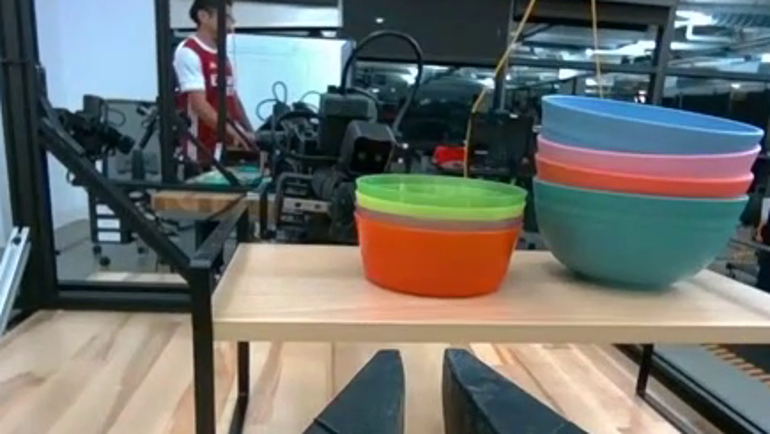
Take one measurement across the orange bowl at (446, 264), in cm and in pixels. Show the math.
True size ≈ 10.0 cm
Edge pixels: (361, 253), (509, 263)
Size in pixels = sqrt((509 - 361)^2 + (263 - 253)^2) = 148 px
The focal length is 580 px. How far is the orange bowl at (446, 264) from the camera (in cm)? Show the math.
Distance from the camera = focal length * true size / size in pixels = 580 * 10.0 / 148 = 39.2 cm
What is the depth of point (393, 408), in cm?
8.0
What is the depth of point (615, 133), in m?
0.365
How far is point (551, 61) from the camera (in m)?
4.131
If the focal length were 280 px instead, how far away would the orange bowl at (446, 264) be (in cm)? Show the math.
Distance from the camera = focal length * true size / size in pixels = 280 * 10.0 / 148 = 18.9 cm
